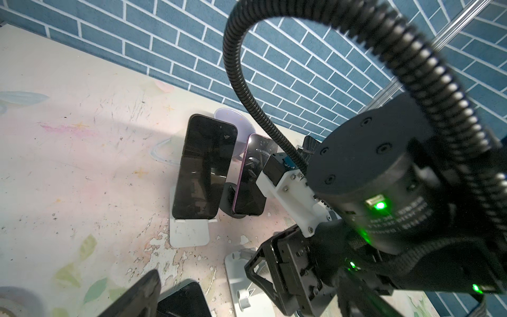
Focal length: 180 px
> How far is the white stand at pixel (250, 299) from the end effector fingertips? Answer in a sentence.
Distance from the claw tips to the white stand at pixel (250, 299) is estimated at 25.0 centimetres.
> The gripper must shift which way to line up with the black phone at pixel (185, 303), left or right? Answer in a sentence.
Compared with the jaws, the black phone at pixel (185, 303) is off to the left.
> How far do you have to raise or lower the gripper, in its own frame, to point straight at the black phone at pixel (185, 303)? Answer in a sentence.
In the end effector's frame, the black phone at pixel (185, 303)'s up/down displacement from the approach line is 17.5 centimetres down.
